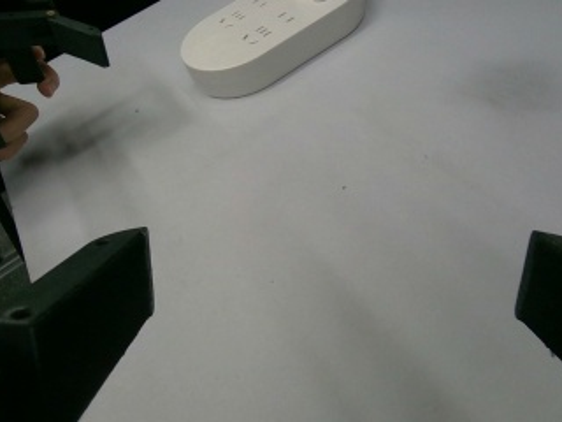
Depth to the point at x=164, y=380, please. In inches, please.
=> Roughly 8.2 in.
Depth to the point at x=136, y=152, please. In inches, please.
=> Roughly 12.8 in.
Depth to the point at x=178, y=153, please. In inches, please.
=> Roughly 12.3 in.
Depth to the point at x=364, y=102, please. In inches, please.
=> Roughly 11.4 in.
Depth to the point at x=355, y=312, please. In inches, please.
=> Roughly 8.0 in.
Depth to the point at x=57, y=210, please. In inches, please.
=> Roughly 12.2 in.
